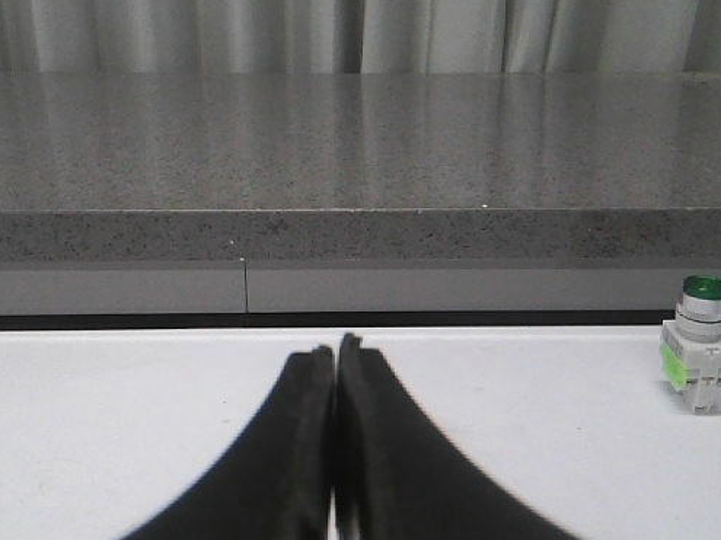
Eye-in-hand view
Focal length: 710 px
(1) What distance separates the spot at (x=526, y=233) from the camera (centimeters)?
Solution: 51.5 cm.
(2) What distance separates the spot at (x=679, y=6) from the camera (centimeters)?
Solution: 110.2 cm.
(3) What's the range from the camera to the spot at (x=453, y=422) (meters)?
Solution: 0.442 m.
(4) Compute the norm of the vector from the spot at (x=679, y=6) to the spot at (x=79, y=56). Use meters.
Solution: 0.928 m.
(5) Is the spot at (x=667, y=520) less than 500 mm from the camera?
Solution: Yes.
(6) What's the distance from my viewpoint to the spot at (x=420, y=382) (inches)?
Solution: 19.0 in.
